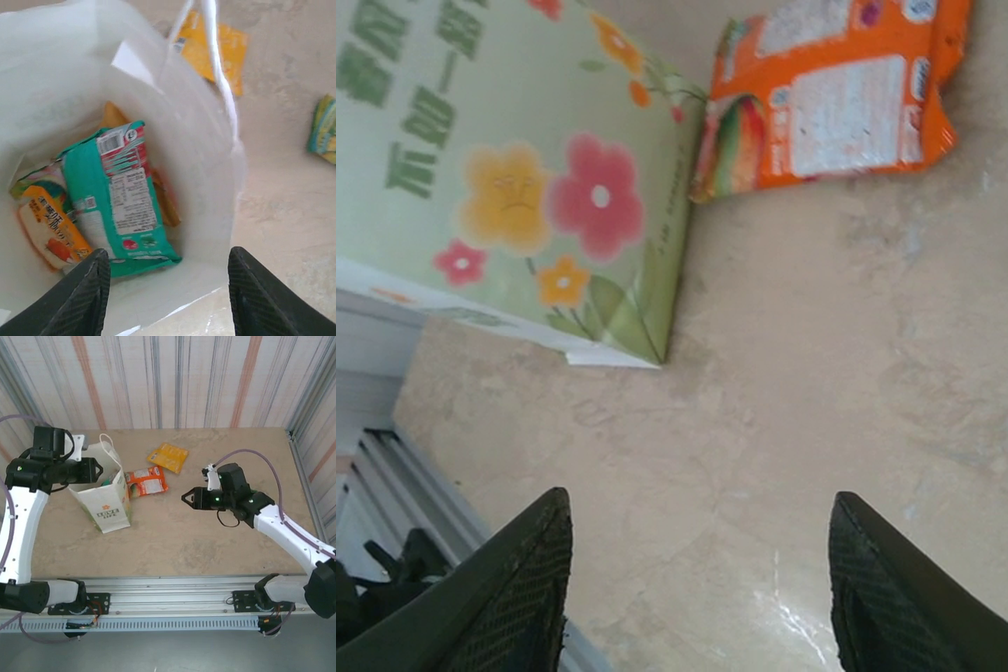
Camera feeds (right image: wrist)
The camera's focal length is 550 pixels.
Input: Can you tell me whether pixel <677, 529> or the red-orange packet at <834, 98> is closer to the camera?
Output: The red-orange packet at <834, 98>.
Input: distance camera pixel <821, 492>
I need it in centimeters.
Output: About 28.3 cm.
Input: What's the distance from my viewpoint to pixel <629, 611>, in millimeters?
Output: About 354 mm.
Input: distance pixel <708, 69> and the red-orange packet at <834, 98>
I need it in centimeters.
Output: About 15.2 cm.
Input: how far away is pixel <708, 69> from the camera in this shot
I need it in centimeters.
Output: About 41.4 cm.
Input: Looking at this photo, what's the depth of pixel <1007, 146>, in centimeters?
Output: About 25.4 cm.
